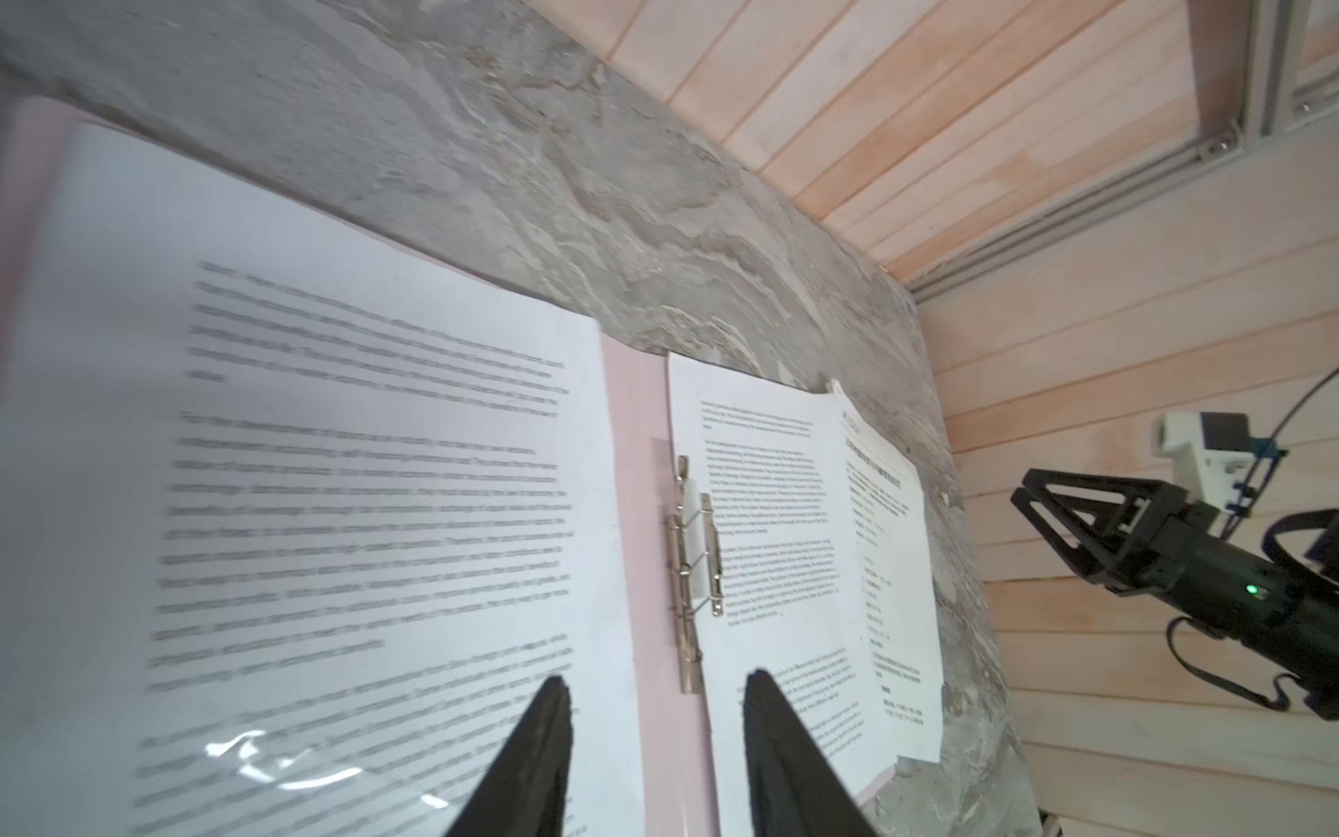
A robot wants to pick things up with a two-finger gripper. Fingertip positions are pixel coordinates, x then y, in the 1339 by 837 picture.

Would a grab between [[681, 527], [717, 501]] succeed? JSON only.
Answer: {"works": true}

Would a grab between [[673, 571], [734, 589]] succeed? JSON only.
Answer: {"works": true}

